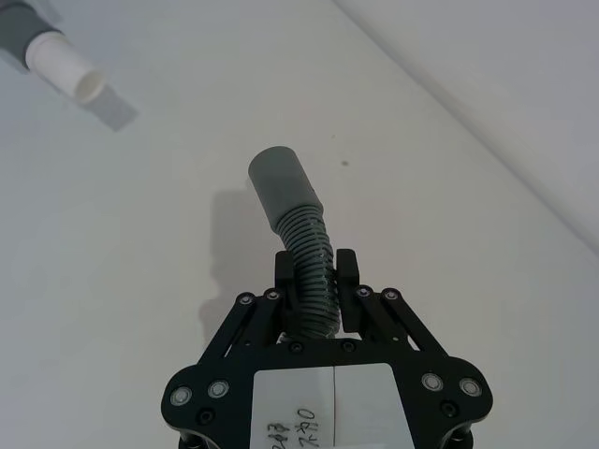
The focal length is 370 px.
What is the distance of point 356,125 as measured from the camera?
0.283 meters

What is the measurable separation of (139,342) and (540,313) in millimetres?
248

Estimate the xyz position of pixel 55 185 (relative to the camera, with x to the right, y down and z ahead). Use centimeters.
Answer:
(-14.6, -2.3, 21.7)

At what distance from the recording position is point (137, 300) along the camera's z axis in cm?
19.8

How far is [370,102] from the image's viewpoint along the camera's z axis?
0.977ft

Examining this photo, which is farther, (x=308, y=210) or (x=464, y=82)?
(x=464, y=82)

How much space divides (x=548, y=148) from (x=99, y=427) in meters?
0.375

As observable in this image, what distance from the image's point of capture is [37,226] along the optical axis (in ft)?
0.671

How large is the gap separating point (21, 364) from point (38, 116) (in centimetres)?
15.3

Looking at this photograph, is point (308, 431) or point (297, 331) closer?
point (308, 431)

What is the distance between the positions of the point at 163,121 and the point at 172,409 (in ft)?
0.664

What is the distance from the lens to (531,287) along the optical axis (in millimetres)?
249

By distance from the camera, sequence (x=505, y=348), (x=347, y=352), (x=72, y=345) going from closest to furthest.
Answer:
(x=347, y=352)
(x=72, y=345)
(x=505, y=348)

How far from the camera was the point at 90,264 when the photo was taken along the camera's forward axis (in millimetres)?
201

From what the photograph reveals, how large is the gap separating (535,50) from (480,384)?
28.8cm

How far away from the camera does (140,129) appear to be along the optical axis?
0.245m

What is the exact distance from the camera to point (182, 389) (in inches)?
4.14

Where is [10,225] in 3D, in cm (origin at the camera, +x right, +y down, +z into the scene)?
(-16.1, 0.1, 20.2)

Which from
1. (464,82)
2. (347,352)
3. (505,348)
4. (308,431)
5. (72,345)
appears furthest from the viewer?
(464,82)

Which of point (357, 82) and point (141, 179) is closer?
point (141, 179)

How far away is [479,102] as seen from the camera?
323 millimetres

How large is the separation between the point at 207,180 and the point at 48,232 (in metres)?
0.094

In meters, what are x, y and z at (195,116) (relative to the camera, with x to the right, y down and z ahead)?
(-0.075, -0.076, 0.258)
